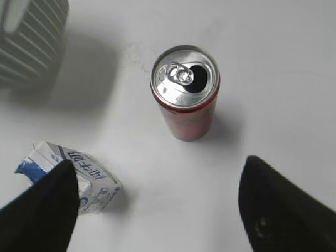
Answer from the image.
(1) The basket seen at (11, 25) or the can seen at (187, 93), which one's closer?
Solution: the can
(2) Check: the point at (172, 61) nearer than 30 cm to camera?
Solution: yep
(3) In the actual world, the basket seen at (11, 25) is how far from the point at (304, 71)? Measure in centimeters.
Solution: around 32.3 cm
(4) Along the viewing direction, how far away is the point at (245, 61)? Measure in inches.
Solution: around 15.2 in
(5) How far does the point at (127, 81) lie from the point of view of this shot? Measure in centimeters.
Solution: around 39.3 cm
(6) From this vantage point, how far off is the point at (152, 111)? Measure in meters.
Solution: around 0.380 m
